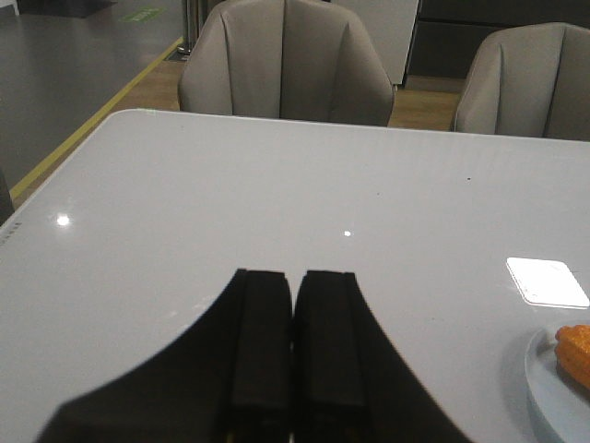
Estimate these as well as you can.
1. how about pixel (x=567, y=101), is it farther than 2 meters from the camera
No
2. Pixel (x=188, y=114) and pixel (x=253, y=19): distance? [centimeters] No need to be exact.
Approx. 34 centimeters
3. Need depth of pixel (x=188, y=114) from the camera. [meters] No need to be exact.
Approx. 0.85 meters
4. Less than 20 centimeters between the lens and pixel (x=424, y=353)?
No
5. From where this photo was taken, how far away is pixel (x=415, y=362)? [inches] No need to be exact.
Approx. 16 inches
